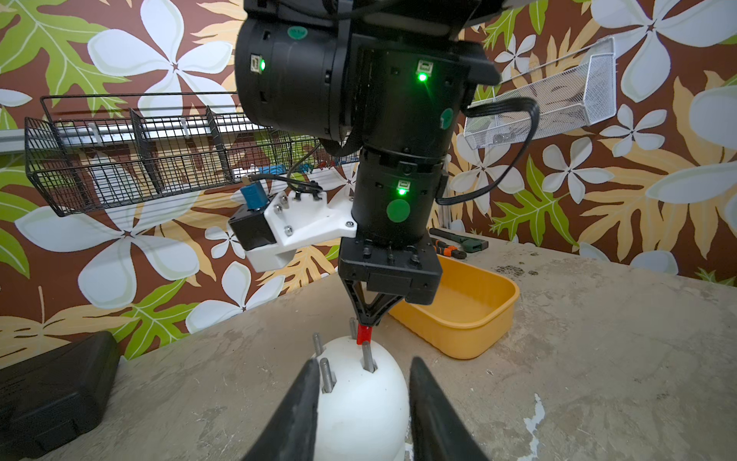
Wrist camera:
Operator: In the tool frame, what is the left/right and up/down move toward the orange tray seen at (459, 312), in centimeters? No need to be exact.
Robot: Right: 17 centimeters, then down: 25 centimeters.
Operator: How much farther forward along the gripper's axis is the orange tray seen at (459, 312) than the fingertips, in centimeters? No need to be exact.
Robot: 29 centimeters.
